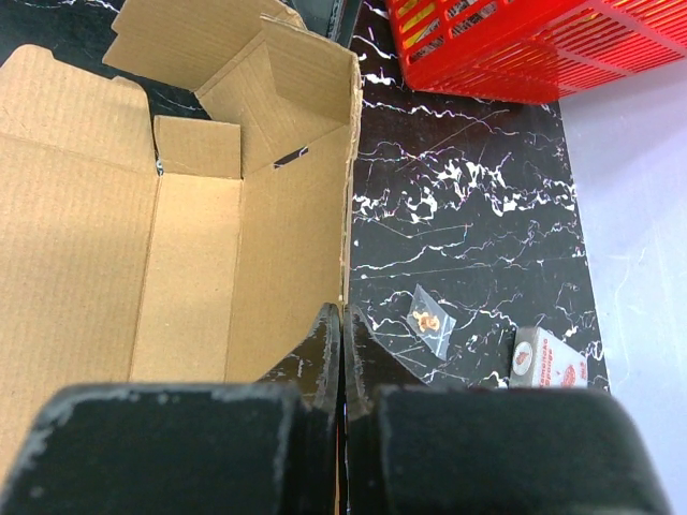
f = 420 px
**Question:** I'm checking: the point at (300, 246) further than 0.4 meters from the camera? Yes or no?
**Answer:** no

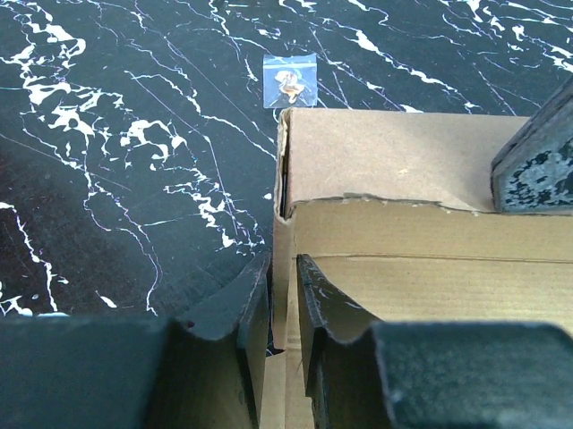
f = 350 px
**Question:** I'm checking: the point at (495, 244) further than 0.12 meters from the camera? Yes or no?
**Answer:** yes

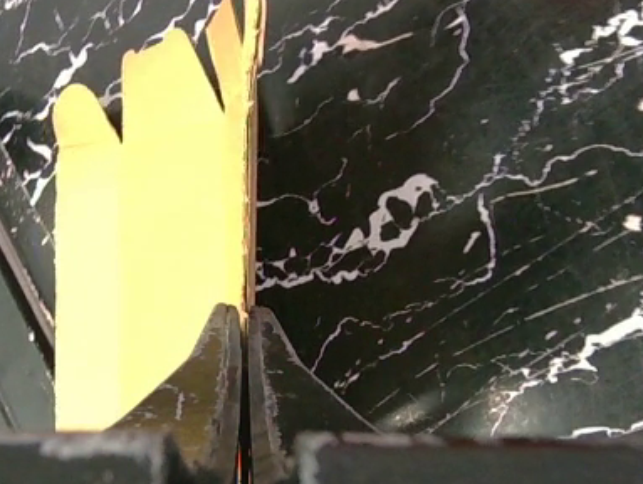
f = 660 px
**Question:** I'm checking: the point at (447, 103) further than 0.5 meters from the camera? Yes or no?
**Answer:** no

